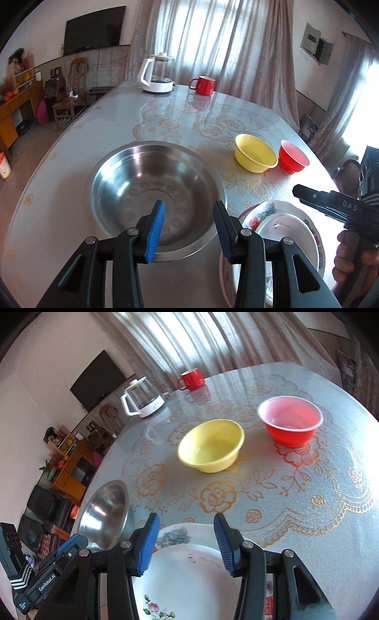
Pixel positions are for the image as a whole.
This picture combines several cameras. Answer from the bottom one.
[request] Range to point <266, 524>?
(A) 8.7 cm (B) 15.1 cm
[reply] (B) 15.1 cm
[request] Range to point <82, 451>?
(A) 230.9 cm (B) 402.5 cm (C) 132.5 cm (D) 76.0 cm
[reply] (A) 230.9 cm
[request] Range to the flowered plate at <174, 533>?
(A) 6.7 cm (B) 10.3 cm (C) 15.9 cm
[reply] (C) 15.9 cm
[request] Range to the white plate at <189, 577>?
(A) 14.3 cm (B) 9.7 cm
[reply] (A) 14.3 cm
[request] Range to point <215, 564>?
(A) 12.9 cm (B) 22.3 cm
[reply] (A) 12.9 cm
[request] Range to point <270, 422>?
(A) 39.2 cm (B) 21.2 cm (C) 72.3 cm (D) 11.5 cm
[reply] (B) 21.2 cm
